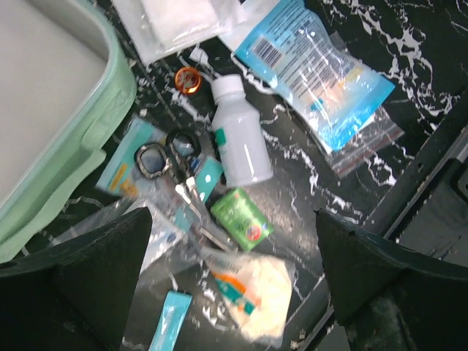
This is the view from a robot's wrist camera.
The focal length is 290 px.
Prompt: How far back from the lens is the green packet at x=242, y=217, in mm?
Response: 279 mm

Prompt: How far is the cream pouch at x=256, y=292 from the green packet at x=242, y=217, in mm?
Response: 77 mm

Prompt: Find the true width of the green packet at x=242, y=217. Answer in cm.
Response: 3.9 cm

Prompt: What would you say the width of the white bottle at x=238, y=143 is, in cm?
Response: 4.1 cm

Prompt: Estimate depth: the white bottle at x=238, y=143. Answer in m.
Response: 0.251 m

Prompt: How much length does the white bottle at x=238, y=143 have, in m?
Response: 0.100 m

